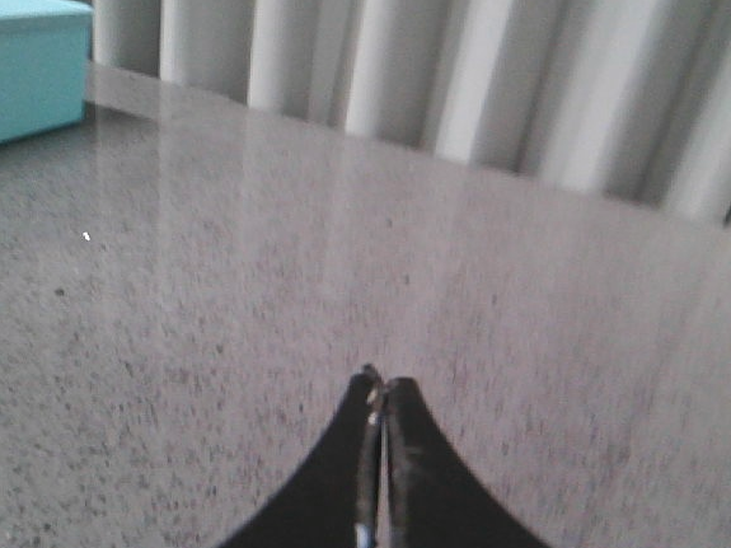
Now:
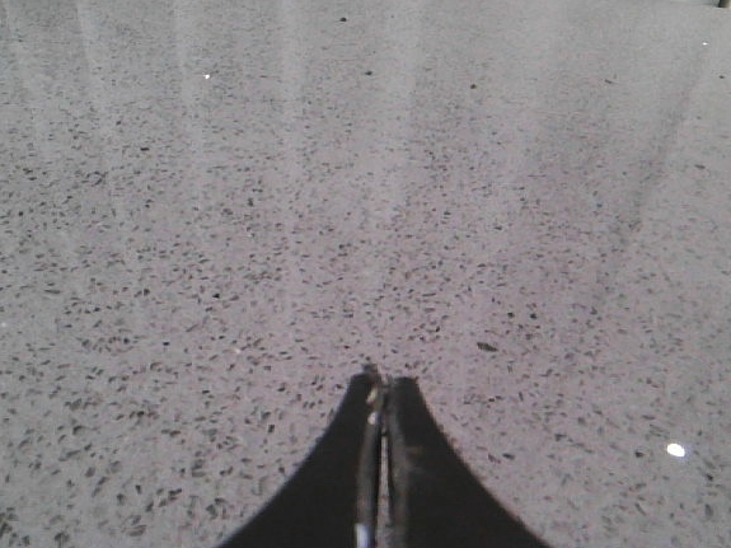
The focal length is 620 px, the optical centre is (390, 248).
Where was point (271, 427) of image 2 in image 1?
out of view
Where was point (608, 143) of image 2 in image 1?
[609, 374]
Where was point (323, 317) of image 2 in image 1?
hidden
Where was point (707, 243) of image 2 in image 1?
[687, 492]
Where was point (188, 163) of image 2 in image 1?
[250, 371]
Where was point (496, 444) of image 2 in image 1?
out of view
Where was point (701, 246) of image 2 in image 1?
[682, 495]
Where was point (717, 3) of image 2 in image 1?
[723, 222]
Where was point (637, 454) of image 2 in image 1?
out of view
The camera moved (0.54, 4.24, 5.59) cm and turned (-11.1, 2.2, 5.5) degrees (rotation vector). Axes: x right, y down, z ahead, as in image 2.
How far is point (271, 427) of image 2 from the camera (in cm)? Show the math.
Same point in image 1: out of view, so can't triangulate
Depth ≈ 15.9 cm
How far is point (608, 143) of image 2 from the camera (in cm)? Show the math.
Same point in image 1: (609, 374)
Lens distortion: small
Without the rotation = (609, 374) rotated by (11.1, -2.2, -5.5) degrees = (584, 232)
Disparity in y = 232 - 143 = 89 px
Pixels from centre = 232 - 248 = -16 px
Depth = (focal length * move down - pixels from centre * move ahead) / disparity = (620 * 4.24 - (-16) * 5.59) / 89 = (2628.8 - (-89.44)) / 89 = 2718.24 / 89 = 30.5 cm
